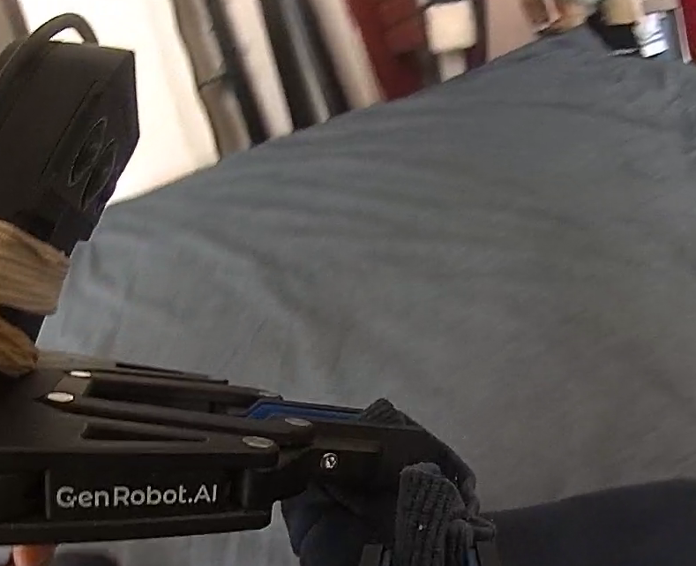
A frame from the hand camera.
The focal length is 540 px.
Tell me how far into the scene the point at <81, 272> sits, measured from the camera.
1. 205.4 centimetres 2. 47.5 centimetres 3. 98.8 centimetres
3
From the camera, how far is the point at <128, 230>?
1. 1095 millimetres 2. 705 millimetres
1
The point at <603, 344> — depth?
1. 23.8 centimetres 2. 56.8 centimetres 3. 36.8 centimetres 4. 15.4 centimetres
3
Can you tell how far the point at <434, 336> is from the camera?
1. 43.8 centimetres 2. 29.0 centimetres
1
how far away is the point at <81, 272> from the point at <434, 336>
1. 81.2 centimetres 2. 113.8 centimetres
1
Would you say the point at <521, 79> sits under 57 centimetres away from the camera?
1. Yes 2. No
2
